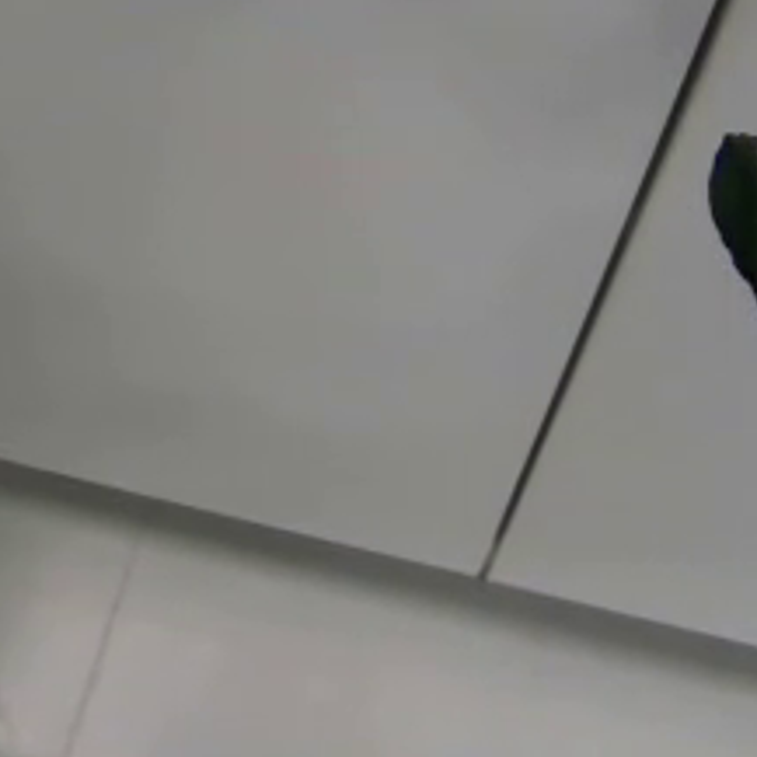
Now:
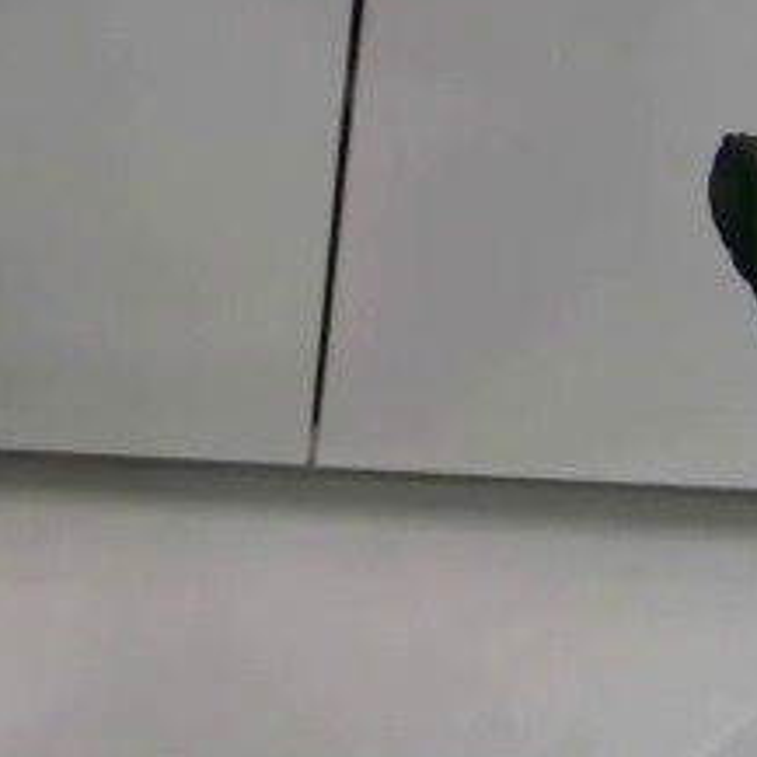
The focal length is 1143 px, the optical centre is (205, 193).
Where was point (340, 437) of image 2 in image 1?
[521, 556]
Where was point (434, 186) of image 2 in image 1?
[698, 334]
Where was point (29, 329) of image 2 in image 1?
[216, 394]
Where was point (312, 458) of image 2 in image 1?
[485, 571]
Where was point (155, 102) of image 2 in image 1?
[409, 202]
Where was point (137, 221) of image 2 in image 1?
[358, 313]
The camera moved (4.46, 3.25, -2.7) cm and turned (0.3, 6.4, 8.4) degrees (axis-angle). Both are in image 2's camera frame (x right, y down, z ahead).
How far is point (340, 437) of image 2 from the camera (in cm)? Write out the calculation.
Same point in image 1: (521, 556)
Lens distortion: small
Corrected for the turn = (521, 556) rotated by (-0.3, -6.4, -8.4) degrees = (436, 513)
Disparity in x = 436 - 340 = 96 px
Pixels from centre = 436 - 205 = 231 px
Depth = (focal length × move right - pixels from centre × move ahead) / disparity = (1143 × 4.46 - 231 × (-2.7)) / 96 = (5097.78 - (-623.7)) / 96 = 5721.48 / 96 = 59.6 cm
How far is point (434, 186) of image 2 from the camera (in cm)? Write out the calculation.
Same point in image 1: (698, 334)
Lens distortion: small
Corrected for the turn = (698, 334) rotated by (-0.3, -6.4, -8.4) degrees = (568, 273)
Disparity in x = 568 - 434 = 134 px
Pixels from centre = 568 - 205 = 363 px
Depth = (focal length × move right - pixels from centre × move ahead) / disparity = (1143 × 4.46 - 363 × (-2.7)) / 134 = (5097.78 - (-980.1)) / 134 = 6077.88 / 134 = 45.4 cm
